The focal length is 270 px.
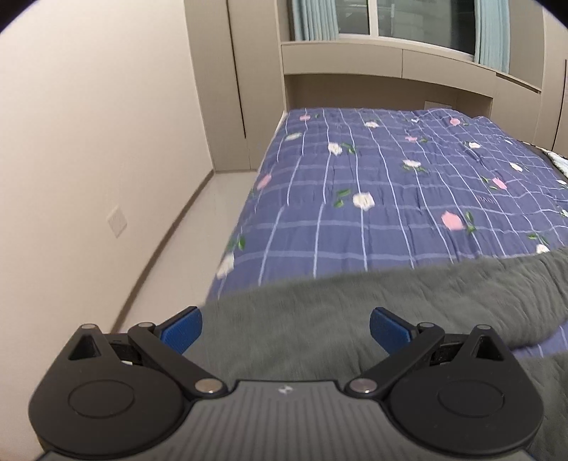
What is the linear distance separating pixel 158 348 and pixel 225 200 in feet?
4.768

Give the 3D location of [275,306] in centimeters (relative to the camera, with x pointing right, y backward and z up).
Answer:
(-1.2, -27.7, -6.5)

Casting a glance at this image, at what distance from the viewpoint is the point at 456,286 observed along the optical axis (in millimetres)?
264

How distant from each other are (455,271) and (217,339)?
0.297 m

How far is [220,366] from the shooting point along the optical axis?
0.228 meters

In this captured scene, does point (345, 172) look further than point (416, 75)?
No

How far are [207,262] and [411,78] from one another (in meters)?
1.472

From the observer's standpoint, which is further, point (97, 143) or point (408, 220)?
point (97, 143)

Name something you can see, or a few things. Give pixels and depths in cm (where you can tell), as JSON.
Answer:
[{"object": "window", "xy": [422, 21]}, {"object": "grey quilted pants", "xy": [355, 312], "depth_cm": 25.7}, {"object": "bed", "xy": [373, 198], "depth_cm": 45.1}]

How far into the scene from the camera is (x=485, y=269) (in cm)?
27.3

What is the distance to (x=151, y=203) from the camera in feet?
3.542

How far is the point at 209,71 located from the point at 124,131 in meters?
0.731

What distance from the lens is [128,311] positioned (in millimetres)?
928

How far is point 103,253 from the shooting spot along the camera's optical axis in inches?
31.57

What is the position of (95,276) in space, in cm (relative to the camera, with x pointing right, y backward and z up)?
(-68.4, -75.9, -11.1)

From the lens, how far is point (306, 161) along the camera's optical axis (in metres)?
0.576

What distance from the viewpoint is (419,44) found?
1.427 metres

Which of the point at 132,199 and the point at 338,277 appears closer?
the point at 338,277
